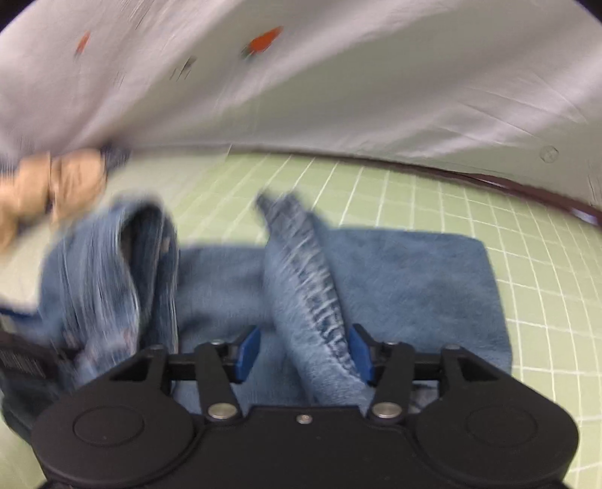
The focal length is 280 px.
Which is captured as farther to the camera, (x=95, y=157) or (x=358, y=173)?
(x=95, y=157)

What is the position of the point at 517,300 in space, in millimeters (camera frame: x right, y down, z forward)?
(199, 38, 210)

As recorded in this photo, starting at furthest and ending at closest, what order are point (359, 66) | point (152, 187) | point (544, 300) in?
point (152, 187) > point (359, 66) > point (544, 300)

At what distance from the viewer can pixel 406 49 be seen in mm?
245

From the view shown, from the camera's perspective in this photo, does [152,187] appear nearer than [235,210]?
No

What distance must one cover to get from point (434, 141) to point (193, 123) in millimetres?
381

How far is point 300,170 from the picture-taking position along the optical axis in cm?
38.6

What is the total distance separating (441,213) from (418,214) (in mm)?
31

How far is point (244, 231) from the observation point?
30.3 centimetres

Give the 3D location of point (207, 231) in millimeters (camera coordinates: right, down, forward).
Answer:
(-117, -34, 310)

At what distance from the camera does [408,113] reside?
30.6 centimetres

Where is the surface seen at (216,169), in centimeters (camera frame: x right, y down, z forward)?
(-14.5, -14.5, 41.2)

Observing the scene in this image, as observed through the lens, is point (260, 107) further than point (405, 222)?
Yes

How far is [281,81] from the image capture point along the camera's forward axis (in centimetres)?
32.5

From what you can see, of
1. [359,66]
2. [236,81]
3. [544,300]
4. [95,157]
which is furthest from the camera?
[95,157]

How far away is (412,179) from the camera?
35.8 cm

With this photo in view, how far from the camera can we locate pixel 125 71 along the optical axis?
0.35 meters

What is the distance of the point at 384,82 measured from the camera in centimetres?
28.8

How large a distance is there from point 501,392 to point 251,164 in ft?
1.40

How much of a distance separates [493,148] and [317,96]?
242 mm

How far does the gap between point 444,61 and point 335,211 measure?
0.23 m

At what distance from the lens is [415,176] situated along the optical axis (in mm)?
363

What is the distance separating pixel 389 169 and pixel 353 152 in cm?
5.8
